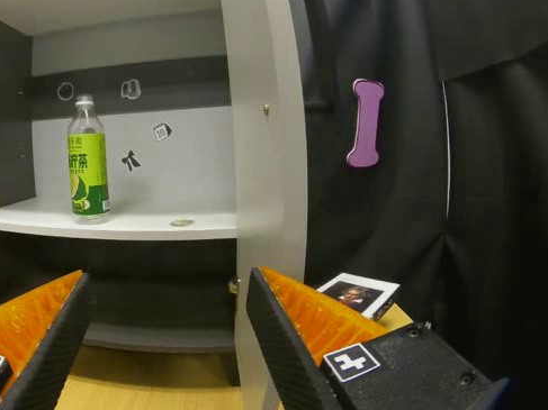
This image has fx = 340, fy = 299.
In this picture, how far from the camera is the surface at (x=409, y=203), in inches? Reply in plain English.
In camera coordinates, the surface at (x=409, y=203) has a depth of 42.6 in.
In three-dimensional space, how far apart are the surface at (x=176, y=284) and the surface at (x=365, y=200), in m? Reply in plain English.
Going straight from the surface at (x=176, y=284) to the surface at (x=365, y=200) covers 0.651 m.
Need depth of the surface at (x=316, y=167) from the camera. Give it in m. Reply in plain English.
Looking through the camera, the surface at (x=316, y=167) is about 0.989 m away.
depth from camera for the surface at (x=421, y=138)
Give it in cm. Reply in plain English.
From the viewpoint of this photo, the surface at (x=421, y=138) is 103.6 cm away.
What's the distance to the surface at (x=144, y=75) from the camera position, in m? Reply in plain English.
Relative to the camera, the surface at (x=144, y=75) sits at a depth of 0.624 m.
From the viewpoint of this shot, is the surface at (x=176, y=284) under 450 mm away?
nope
